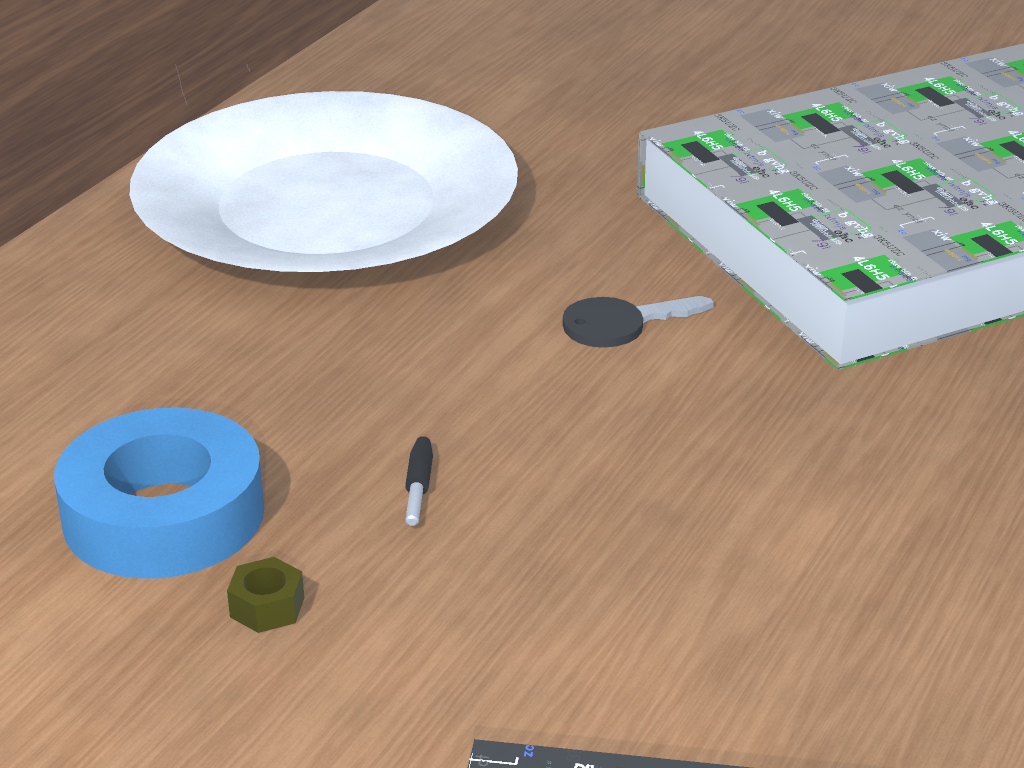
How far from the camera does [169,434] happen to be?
60.5 cm

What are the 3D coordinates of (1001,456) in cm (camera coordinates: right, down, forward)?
(15.6, 2.3, 62.5)

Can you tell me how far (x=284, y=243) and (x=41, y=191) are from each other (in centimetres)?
34.3

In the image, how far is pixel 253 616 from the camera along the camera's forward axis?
553 millimetres

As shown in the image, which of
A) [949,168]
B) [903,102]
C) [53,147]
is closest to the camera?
[949,168]

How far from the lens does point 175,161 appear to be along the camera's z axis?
770 millimetres

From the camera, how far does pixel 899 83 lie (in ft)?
2.59

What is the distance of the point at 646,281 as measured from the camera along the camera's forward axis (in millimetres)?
717

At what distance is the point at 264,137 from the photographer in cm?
79.5

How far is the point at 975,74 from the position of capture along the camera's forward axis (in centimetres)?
79.7

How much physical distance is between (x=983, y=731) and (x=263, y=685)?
19.4 cm

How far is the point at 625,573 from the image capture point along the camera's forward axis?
1.895 ft

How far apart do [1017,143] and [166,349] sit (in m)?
0.33

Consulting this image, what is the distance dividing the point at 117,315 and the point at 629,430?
7.59 inches

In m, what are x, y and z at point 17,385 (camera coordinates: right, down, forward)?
(-0.167, 0.001, 0.662)

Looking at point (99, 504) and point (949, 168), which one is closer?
point (99, 504)

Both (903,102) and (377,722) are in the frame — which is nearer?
(377,722)
